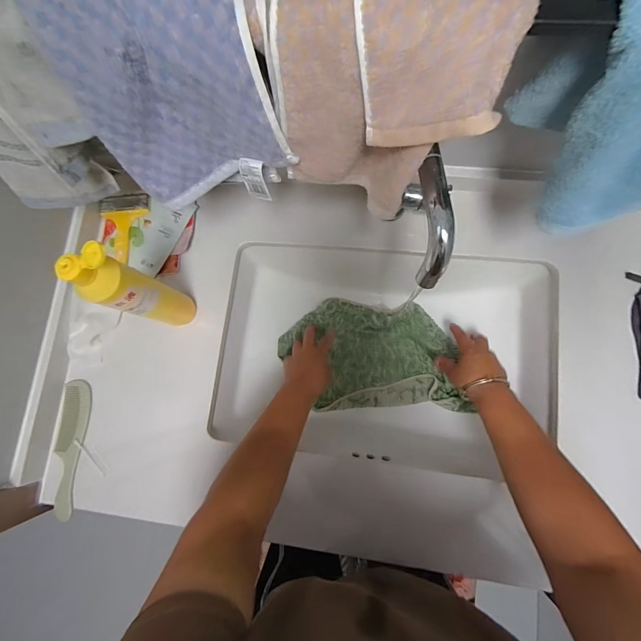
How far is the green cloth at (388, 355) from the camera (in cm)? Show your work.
Opposite edges: (277, 355), (457, 356)
True size ≈ 35.6 cm
Apparent size = √((457 − 277)² + (356 − 355)²) = 180 px
Focal length ≈ 330 px
Distance from the camera = focal length × true size / apparent size = 330 × 35.6 / 180 = 65.3 cm
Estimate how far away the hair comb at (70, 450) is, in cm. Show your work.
Opposite edges: (81, 379), (58, 519)
True size ≈ 22.8 cm
Apparent size = √((81 − 58)² + (519 − 379)²) = 142 px
Distance from the camera = focal length × true size / apparent size = 330 × 22.8 / 142 = 53.0 cm
